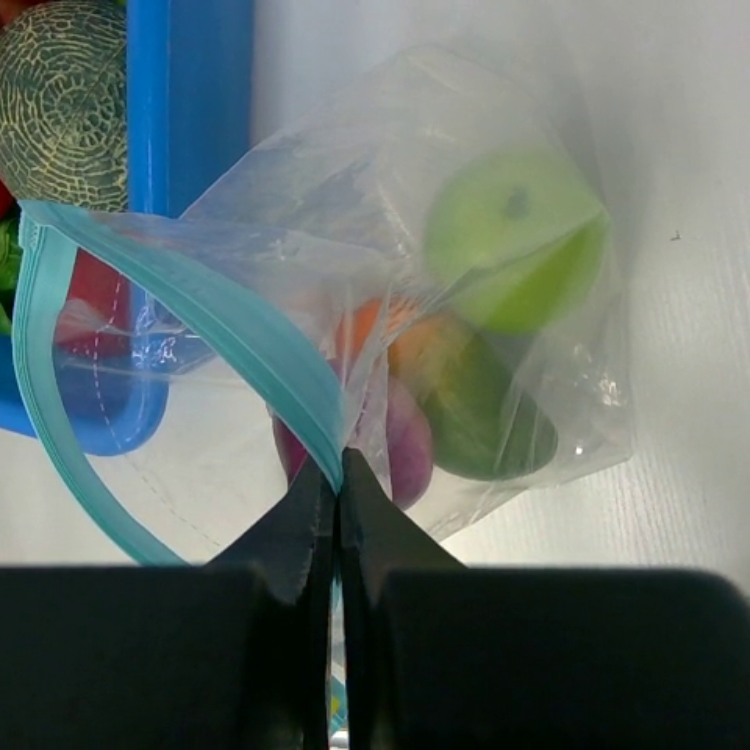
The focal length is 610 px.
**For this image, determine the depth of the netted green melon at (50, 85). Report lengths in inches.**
~10.5 in

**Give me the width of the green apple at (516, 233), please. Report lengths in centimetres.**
~7.8 cm

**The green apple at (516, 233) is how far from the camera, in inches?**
~10.5 in

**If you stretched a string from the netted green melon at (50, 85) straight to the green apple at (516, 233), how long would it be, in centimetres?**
~21.5 cm

